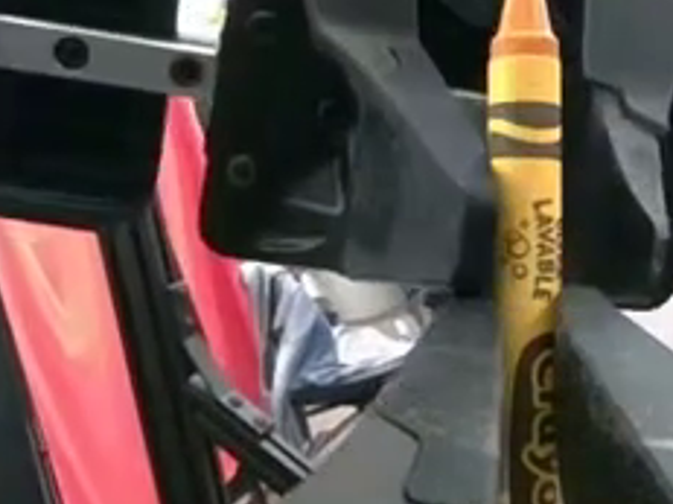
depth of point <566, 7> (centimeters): 18
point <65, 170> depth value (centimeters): 18
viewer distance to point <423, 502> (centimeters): 6
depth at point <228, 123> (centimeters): 16
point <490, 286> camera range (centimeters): 10
